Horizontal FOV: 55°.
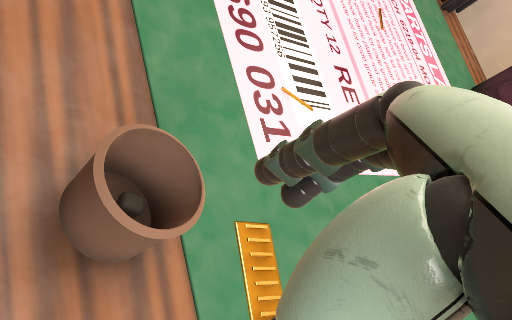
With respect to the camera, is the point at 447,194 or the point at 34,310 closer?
the point at 447,194

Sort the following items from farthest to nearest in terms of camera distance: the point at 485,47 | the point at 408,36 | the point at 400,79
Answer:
the point at 485,47
the point at 408,36
the point at 400,79

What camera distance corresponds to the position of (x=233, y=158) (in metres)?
0.647

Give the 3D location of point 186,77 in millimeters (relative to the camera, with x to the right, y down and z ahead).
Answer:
(-93, -111, 655)

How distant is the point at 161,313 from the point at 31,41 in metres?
0.323

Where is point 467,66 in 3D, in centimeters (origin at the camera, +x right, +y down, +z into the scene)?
(63.6, -28.1, 146.9)

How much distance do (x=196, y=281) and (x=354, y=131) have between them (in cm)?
43.3

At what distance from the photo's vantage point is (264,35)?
2.681ft

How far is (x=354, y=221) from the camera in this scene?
0.264 feet

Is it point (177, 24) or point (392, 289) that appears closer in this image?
point (392, 289)

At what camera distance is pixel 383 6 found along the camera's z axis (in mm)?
1217

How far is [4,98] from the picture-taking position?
0.483 m

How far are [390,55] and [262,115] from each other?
52.4cm

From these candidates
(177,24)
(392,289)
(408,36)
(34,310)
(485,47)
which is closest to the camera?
(392,289)

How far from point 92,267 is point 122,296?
0.134 ft

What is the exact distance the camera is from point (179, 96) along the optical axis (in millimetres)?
631

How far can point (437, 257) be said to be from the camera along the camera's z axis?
0.237ft

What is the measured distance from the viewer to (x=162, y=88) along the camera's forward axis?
24.33 inches

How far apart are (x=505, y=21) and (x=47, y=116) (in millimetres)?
1571

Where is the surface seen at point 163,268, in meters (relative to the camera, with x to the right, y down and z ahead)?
(-0.098, 0.115, 0.518)

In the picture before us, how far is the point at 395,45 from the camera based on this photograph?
116.1cm

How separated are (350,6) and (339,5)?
4.7cm

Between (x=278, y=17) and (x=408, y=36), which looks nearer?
(x=278, y=17)
